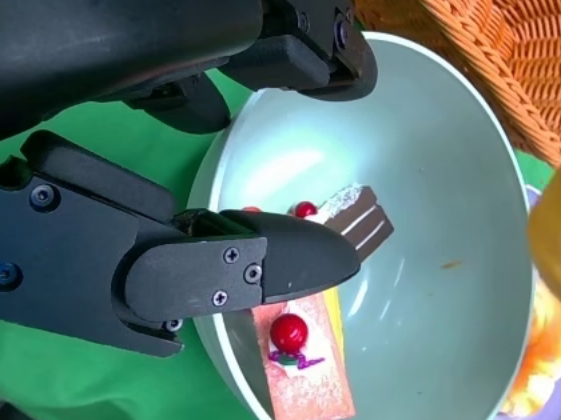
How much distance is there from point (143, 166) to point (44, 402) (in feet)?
0.403

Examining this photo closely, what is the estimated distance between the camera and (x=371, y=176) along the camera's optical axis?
0.317 meters

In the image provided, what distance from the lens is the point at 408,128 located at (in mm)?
299

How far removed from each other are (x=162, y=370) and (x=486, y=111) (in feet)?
0.709

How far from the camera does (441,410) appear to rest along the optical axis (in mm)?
270

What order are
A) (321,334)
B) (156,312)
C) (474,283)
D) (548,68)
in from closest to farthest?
(156,312)
(321,334)
(474,283)
(548,68)

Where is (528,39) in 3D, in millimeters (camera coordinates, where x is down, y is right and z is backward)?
(-146, 211, -440)

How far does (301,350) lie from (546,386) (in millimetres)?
286

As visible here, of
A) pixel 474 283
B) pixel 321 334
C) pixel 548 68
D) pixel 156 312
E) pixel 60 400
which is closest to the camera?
pixel 156 312

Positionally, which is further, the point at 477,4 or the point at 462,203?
the point at 477,4

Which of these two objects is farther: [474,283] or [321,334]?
[474,283]

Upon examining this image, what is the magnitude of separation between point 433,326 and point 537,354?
0.427 feet

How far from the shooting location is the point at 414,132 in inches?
11.81

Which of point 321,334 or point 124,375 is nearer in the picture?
point 321,334

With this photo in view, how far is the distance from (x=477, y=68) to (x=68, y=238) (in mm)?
270

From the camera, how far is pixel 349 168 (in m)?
0.313

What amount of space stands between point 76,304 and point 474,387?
0.233 m

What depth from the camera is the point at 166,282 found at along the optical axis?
0.110 m

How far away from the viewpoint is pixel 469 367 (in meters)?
0.283

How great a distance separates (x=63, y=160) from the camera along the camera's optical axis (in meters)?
0.105

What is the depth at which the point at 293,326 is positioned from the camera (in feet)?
0.622

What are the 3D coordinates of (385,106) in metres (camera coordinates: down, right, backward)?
(-0.057, 0.058, -0.288)

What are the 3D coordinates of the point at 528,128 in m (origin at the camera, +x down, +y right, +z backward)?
(-0.050, 0.152, -0.321)
